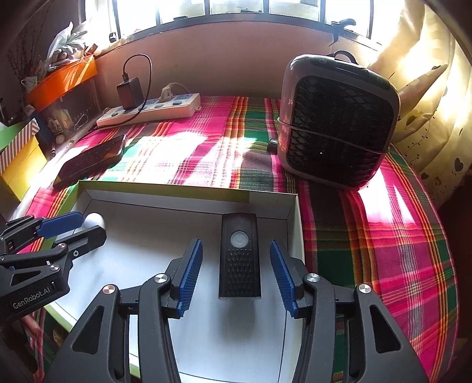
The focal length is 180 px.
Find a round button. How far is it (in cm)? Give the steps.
Location: (239, 239)
Edges: (230, 239), (248, 239)
Apparent size = 248 − 230 = 18 px
Real size ≈ 1.3 cm
Depth = focal length × real size ÷ apparent size = 180 × 1.3 ÷ 18 = 13.0 cm
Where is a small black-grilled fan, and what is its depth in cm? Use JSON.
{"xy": [338, 117], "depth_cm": 12.5}
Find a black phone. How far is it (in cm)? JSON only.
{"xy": [102, 157], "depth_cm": 22.8}
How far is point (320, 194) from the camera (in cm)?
18.2
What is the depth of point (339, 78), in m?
0.104
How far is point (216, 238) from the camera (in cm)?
15.1
